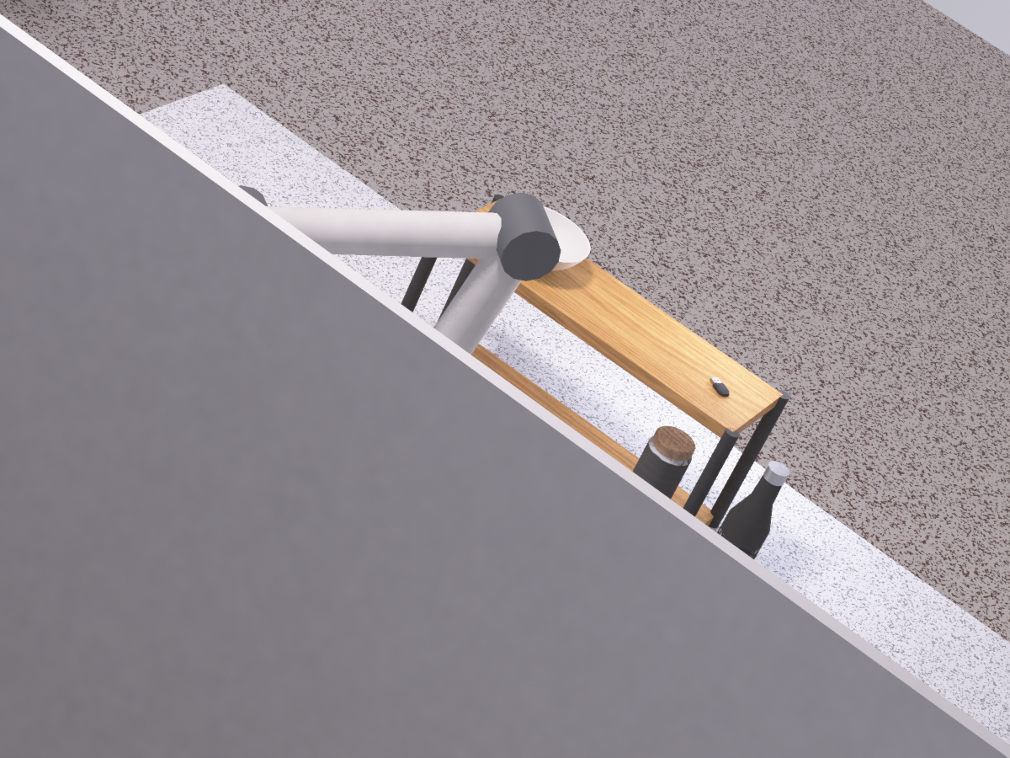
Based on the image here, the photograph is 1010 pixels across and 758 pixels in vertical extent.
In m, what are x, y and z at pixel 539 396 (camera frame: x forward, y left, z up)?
(3.741, -0.050, -0.024)

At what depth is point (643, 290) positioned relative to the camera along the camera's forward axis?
575.1 cm

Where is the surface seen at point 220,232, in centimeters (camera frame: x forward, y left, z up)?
(281.7, 30.4, 15.6)

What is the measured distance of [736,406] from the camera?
349.0cm

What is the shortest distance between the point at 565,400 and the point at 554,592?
1.073m

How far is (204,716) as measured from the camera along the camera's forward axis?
3054 millimetres

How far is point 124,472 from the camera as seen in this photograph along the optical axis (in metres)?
2.999

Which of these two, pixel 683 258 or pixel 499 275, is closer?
pixel 499 275

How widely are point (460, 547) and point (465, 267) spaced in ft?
3.361

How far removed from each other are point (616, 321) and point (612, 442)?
0.239 meters

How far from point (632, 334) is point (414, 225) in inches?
13.81

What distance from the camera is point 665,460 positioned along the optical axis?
3.521 m

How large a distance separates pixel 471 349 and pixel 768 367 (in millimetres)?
2315

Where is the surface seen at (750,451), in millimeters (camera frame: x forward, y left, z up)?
(3603, -335, -100)

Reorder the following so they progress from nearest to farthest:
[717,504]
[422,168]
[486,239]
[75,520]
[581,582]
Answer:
1. [581,582]
2. [75,520]
3. [486,239]
4. [717,504]
5. [422,168]

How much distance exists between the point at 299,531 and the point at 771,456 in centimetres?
263.2

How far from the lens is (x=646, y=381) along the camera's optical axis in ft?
11.409

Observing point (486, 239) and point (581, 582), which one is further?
point (486, 239)

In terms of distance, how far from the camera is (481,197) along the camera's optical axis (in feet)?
19.044

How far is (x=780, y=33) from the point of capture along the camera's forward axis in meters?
7.151

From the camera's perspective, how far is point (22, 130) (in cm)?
291.8

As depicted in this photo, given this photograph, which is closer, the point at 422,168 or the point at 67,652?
the point at 67,652

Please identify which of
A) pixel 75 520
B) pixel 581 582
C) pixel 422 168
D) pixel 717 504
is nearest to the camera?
pixel 581 582
